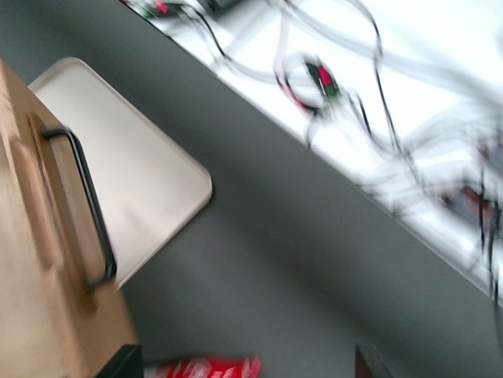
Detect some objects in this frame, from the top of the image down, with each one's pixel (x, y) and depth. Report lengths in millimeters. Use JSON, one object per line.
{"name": "black cable", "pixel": [195, 16], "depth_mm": 679}
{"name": "black cable", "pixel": [359, 111], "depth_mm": 642}
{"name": "beige plastic tray", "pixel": [147, 187], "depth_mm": 613}
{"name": "black cable", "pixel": [494, 282], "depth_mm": 581}

